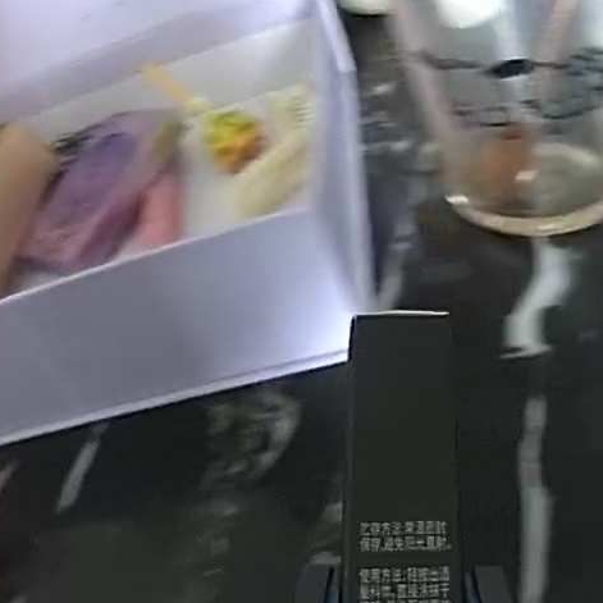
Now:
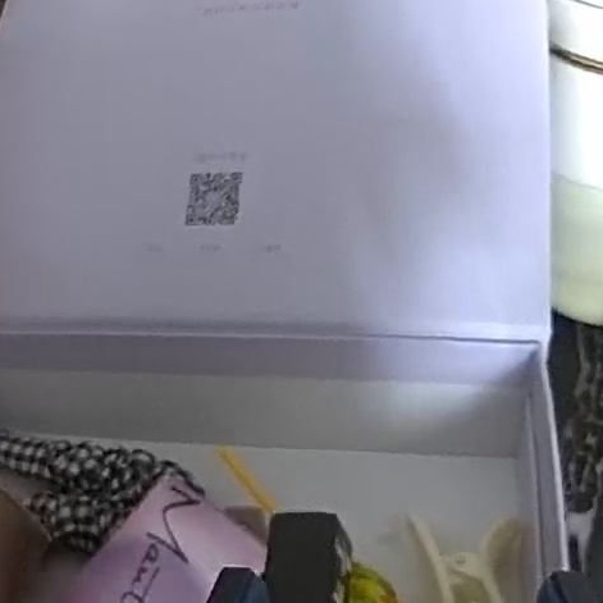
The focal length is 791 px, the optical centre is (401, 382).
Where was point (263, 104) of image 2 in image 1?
out of view
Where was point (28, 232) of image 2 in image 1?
[12, 40]
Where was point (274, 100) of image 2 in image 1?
out of view
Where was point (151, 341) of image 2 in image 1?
[94, 64]
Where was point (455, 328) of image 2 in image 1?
out of view
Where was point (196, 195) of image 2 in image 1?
out of view
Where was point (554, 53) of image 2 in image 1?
out of view
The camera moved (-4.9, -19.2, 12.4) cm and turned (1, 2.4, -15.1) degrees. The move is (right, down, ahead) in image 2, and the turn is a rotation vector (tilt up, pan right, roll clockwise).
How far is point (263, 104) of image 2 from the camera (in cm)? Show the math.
Same point in image 1: out of view, so can't triangulate
Depth by eye ≈ 25.7 cm
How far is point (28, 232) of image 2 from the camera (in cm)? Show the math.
Same point in image 1: (12, 40)
Lens distortion: too large to triangulate
Depth by eye ≈ 25.9 cm
